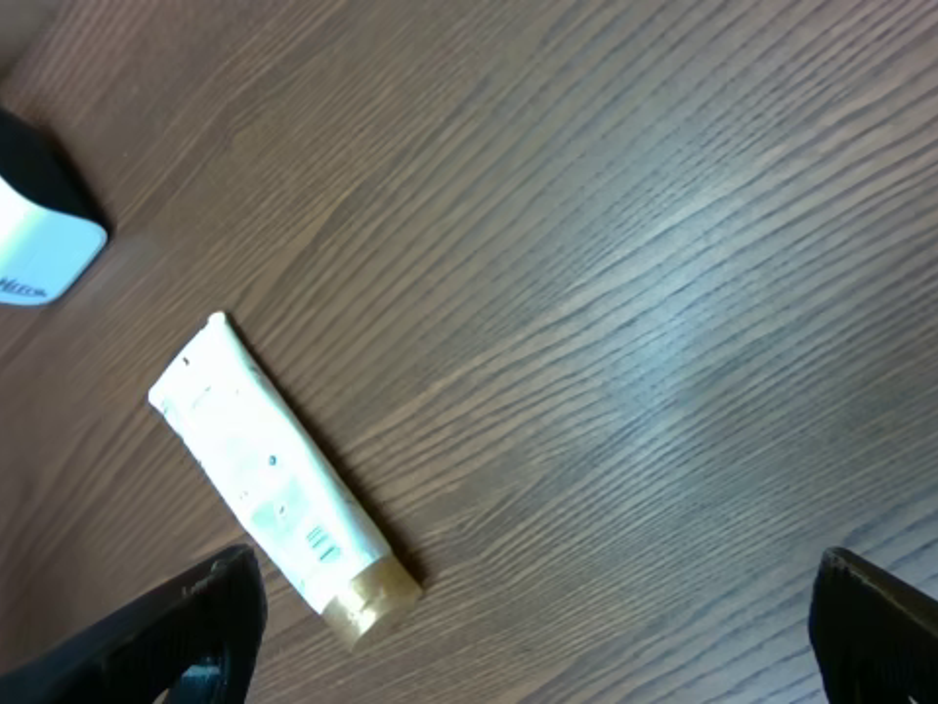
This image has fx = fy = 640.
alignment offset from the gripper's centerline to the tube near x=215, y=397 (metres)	left 0.191; down 0.112
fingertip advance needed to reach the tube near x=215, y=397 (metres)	0.258
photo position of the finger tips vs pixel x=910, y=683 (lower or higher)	higher
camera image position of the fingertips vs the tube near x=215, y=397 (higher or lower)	lower
